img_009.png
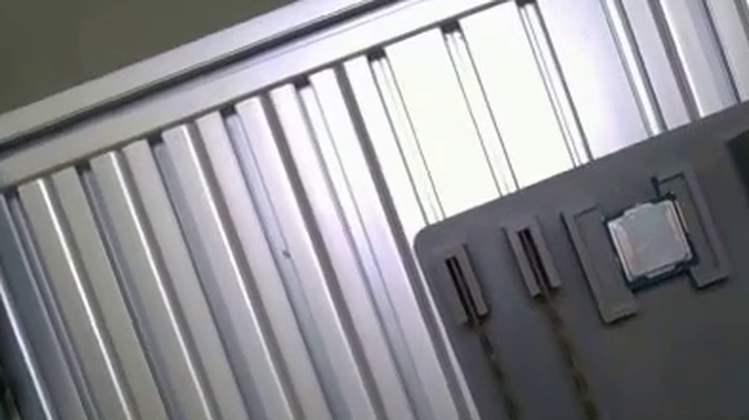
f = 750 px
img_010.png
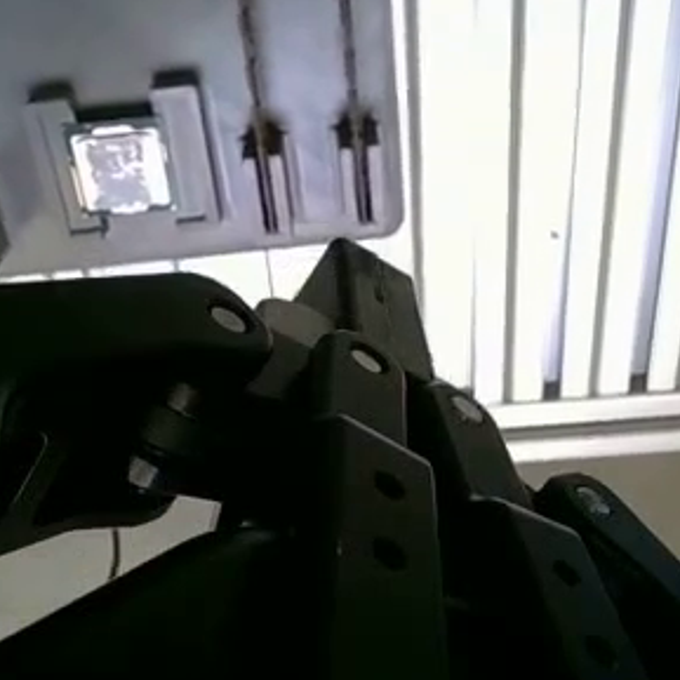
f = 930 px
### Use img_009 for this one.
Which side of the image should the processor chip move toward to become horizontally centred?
left

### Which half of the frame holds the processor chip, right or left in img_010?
left

